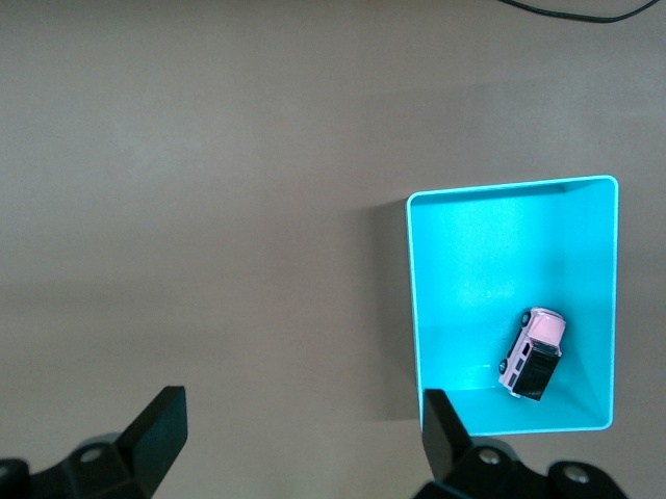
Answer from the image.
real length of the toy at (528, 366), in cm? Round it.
Approx. 13 cm.

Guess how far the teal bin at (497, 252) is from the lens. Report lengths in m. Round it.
Approx. 0.58 m.

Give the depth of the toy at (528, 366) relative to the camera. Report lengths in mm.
Approx. 547 mm.

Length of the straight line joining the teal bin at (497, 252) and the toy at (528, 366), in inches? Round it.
Approx. 6 in.

